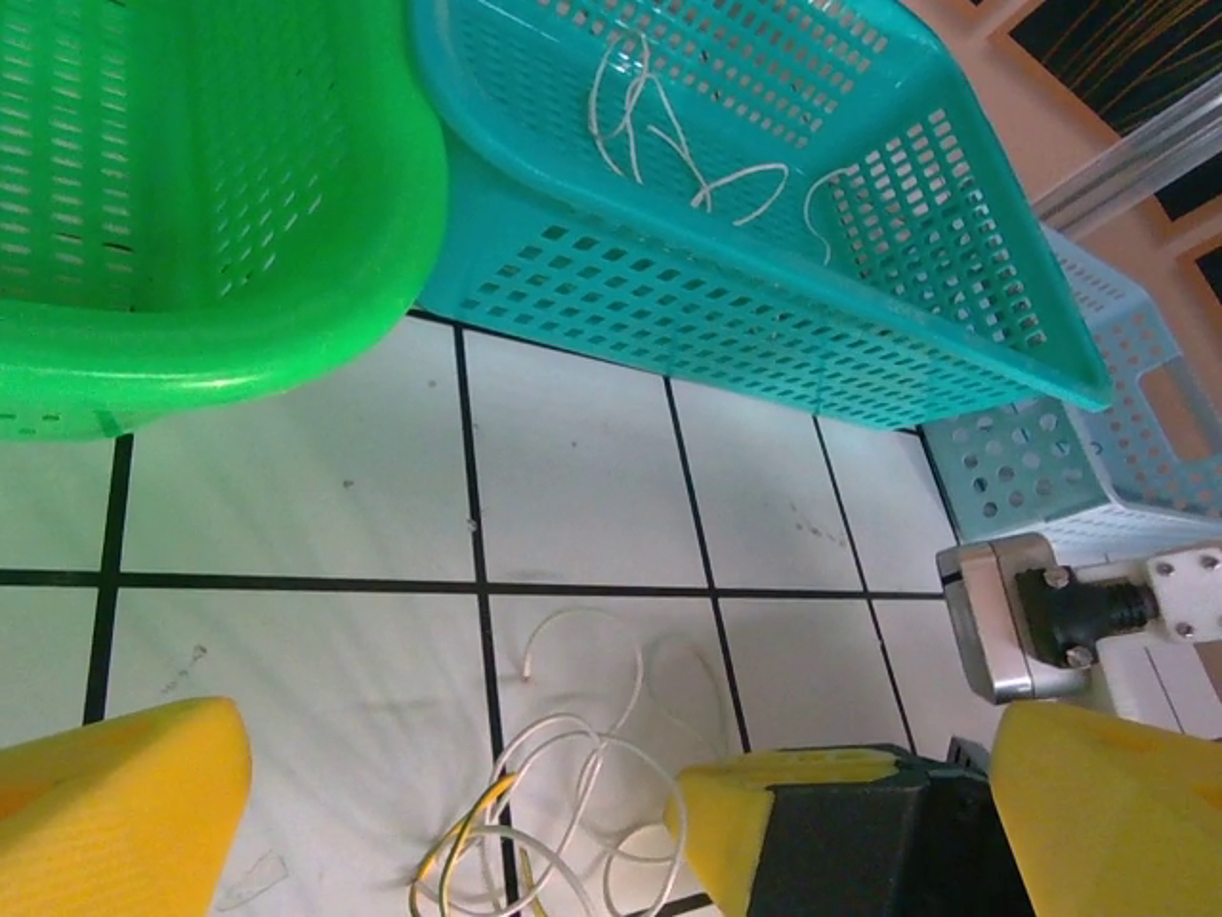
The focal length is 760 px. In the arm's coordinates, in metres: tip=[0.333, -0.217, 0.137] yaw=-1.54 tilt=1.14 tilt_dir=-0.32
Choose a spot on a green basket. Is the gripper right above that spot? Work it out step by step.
Green basket: pixel (222, 167)
Spot straight below the gripper: (304, 833)
Offset right in the image ≈ -0.068 m
Offset up in the image ≈ 0.164 m
Image right, in the arm's axes = (cos(yaw), sin(yaw)) = (cos(-1.54), sin(-1.54)) = (0.031, -1.000)
Image up, in the arm's axes = (-sin(yaw), cos(yaw)) = (1.000, 0.031)
Move = offset right × image right + offset up × image up = -0.068 × (0.031, -1.000) + 0.164 × (1.000, 0.031) = (0.162, 0.073) m
New position = tip + move = (0.333, -0.217) + (0.162, 0.073) = (0.495, -0.144) m
Length of the move = √(0.162² + 0.073²) = 0.178 m
Lined up (within 0.02 m)? 0.178 ≥ 0.02, so no
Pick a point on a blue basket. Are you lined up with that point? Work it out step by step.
Blue basket: pixel (1100, 482)
Spot straight below the gripper: (304, 833)
Offset right in the image ≈ 0.312 m
Offset up in the image ≈ 0.162 m
Image right, in the arm's axes = (cos(yaw), sin(yaw)) = (cos(-1.54), sin(-1.54)) = (0.031, -1.000)
Image up, in the arm's axes = (-sin(yaw), cos(yaw)) = (1.000, 0.031)
Move = offset right × image right + offset up × image up = 0.312 × (0.031, -1.000) + 0.162 × (1.000, 0.031) = (0.172, -0.307) m
New position = tip + move = (0.333, -0.217) + (0.172, -0.307) = (0.505, -0.524) m
Length of the move = √(0.172² + (-0.307)²) = 0.352 m
Lined up (within 0.02 m)? 0.352 ≥ 0.02, so no
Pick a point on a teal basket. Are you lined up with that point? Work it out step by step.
Teal basket: pixel (837, 348)
Spot straight below the gripper: (304, 833)
Offset right in the image ≈ 0.147 m
Offset up in the image ≈ 0.175 m
Image right, in the arm's axes = (cos(yaw), sin(yaw)) = (cos(-1.54), sin(-1.54)) = (0.031, -1.000)
Image up, in the arm's axes = (-sin(yaw), cos(yaw)) = (1.000, 0.031)
Move = offset right × image right + offset up × image up = 0.147 × (0.031, -1.000) + 0.175 × (1.000, 0.031) = (0.180, -0.142) m
New position = tip + move = (0.333, -0.217) + (0.180, -0.142) = (0.513, -0.359) m
Length of the move = √(0.180² + (-0.142)²) = 0.229 m
Lined up (within 0.02 m)? 0.229 ≥ 0.02, so no
